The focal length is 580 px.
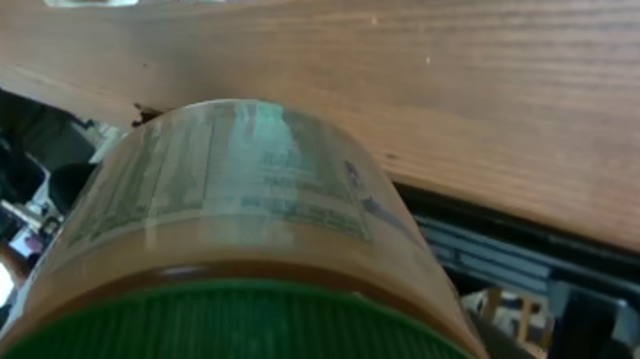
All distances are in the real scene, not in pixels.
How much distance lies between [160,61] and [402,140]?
0.20m

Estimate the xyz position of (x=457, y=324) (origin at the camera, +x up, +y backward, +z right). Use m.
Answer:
(-0.016, -0.069, 0.015)

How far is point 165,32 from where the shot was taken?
38.3cm

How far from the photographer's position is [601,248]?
321mm

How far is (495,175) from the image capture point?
32.2 centimetres

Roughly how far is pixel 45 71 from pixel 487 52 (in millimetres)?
530

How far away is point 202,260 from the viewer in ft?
0.20

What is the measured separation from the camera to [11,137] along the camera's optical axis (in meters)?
3.62

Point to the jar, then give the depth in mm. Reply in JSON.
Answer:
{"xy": [228, 209], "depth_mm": 69}

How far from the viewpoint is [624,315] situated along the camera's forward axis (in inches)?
12.48

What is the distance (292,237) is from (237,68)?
0.32m

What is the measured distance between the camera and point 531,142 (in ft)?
0.93

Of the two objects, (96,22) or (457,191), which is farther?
(96,22)

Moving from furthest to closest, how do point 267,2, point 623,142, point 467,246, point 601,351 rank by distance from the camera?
point 467,246 > point 601,351 > point 267,2 > point 623,142

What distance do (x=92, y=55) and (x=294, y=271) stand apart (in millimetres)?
492

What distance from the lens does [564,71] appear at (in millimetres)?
235

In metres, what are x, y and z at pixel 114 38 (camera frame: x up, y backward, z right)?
(0.113, -0.434, -0.165)

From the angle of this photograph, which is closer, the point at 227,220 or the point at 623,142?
the point at 227,220
